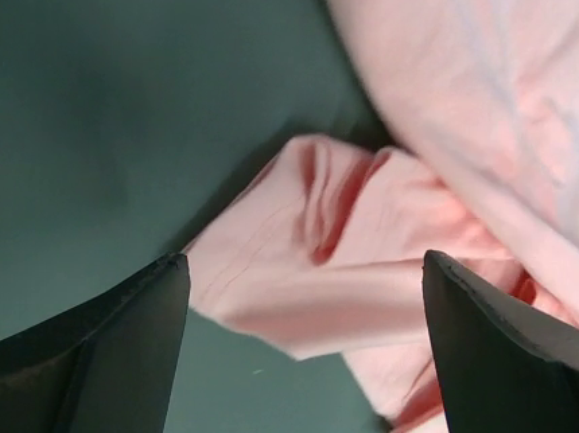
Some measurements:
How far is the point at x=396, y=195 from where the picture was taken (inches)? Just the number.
8.0
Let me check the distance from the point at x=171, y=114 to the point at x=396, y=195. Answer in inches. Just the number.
3.6
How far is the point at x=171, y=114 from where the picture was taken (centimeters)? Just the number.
15.9
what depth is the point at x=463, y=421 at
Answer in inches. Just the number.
4.4
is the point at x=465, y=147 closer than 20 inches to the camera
Yes
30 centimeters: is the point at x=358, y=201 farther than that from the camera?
No
